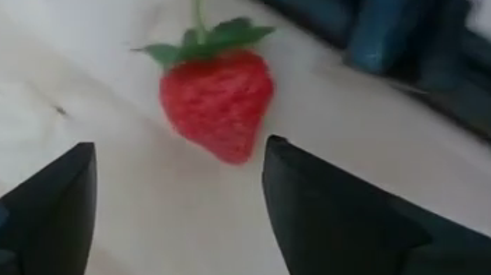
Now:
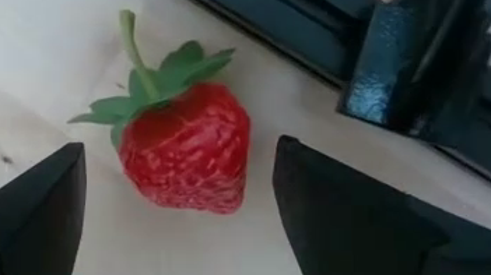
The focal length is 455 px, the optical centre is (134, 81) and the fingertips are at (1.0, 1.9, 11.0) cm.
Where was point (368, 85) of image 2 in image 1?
[367, 42]
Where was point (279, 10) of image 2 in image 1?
out of view
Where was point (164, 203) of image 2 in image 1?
[191, 134]
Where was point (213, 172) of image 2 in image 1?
[236, 113]
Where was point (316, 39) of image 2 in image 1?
[325, 7]
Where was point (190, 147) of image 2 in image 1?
[222, 88]
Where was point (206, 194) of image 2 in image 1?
[226, 133]
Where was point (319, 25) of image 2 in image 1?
out of view
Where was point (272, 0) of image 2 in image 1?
out of view
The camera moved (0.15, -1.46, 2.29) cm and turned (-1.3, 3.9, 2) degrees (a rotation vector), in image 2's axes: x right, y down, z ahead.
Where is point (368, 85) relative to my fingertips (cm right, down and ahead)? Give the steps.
Match in image 1: (367, 42)
Lens distortion: small
With the camera's turn undone = (367, 42) rotated by (1.3, -3.9, -2) degrees = (328, 26)
Disparity in y = 26 - 85 = -59 px
Pixels from centre = 26 - 81 = -55 px
Depth = (focal length × move down - pixels from centre × move ahead) / disparity = (455 × (-1.46) - (-55) × 2.29) / (-59) = (-664.3 - (-125.95)) / (-59) = -538.35 / (-59) = 9.1 cm
Right of the camera = (x - centre x) × depth / focal length = (368 - 134) × 9.1 / 455 = 4.7 cm
Down from the camera = (y - centre y) × depth / focal length = (85 - 81) × 9.1 / 455 = 0.1 cm
Offset = (right, down, depth) - fingertips = (4.7, 0.1, 9.1) - (1.0, 1.9, 11.0) = (3.7, -1.8, -1.9) cm
Between the fingers? no
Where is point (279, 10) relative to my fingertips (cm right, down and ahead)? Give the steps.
Match in image 1: out of view, so can't triangulate
Depth by eye ≈ 10.0 cm
Right of the camera = (x - centre x) × depth / focal length = (279 - 134) × 10.0 / 455 = 3.2 cm
Down from the camera = (y - centre y) × depth / focal length = (10 - 81) × 10.0 / 455 = -1.6 cm
Offset = (right, down, depth) - fingertips = (3.2, -1.6, 10.0) - (1.0, 1.9, 11.0) = (2.2, -3.5, -1.0) cm
Between the fingers? no
